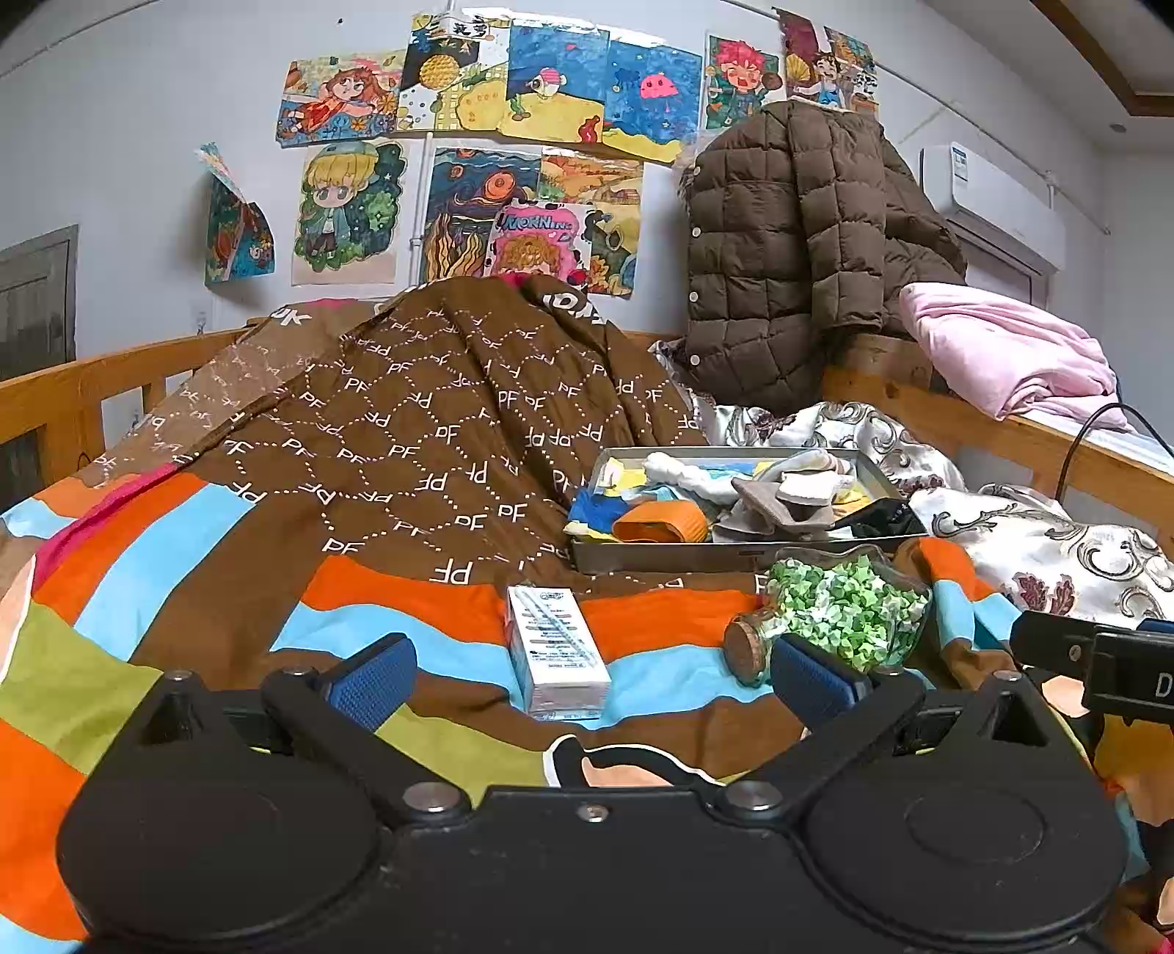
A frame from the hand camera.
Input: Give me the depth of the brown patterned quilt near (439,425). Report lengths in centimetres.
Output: Roughly 67.7 cm from the viewpoint.
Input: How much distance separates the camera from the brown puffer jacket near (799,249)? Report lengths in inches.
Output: About 35.7 in.
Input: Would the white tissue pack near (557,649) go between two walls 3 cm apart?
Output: no
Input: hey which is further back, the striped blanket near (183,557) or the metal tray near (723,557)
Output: The metal tray is more distant.
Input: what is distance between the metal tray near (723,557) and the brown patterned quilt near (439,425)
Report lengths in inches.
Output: The distance is about 15.4 in.
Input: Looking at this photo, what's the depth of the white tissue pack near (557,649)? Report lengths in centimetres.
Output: Roughly 37.0 cm.
